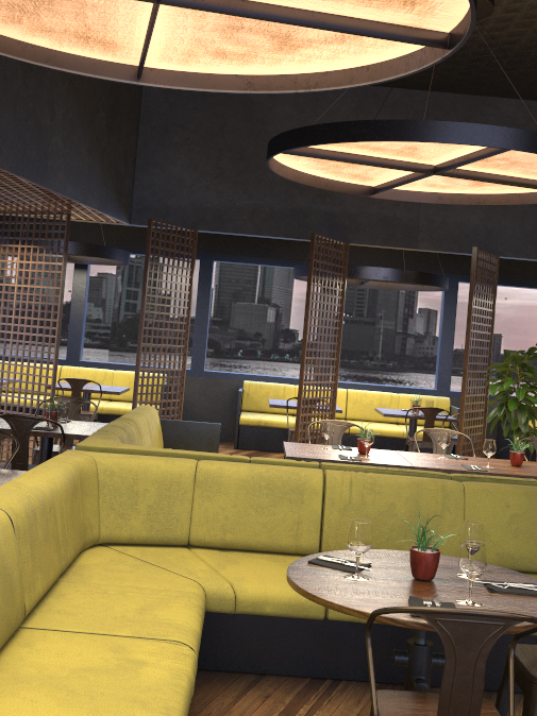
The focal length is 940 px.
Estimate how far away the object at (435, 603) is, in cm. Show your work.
Edges: (408, 600), (456, 604)
Physical span ≈ 15.9 cm
Span in the image = √((456 − 408)² + (604 − 600)²) = 48 px
Distance = focal length × physical span ÷ span in the image = 940 × 15.9 ÷ 48 = 311.4 cm
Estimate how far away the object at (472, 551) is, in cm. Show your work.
Edges: (472, 521), (472, 582)
Physical span ≈ 23.0 cm
Span in the image = 582 − 521 = 61 px
Distance = focal length × physical span ÷ span in the image = 940 × 23.0 ÷ 61 = 354.4 cm
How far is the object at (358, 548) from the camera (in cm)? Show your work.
Edges: (359, 519), (359, 580)
Physical span ≈ 22.2 cm
Span in the image = 580 − 519 = 61 px
Distance = focal length × physical span ÷ span in the image = 940 × 22.2 ÷ 61 = 342.1 cm
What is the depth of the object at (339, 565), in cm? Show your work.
Edges: (310, 558), (367, 569)
Physical span ≈ 22.1 cm
Span in the image = √((367 − 310)² + (569 − 558)²) = 58 px
Distance = focal length × physical span ÷ span in the image = 940 × 22.1 ÷ 58 = 358.2 cm
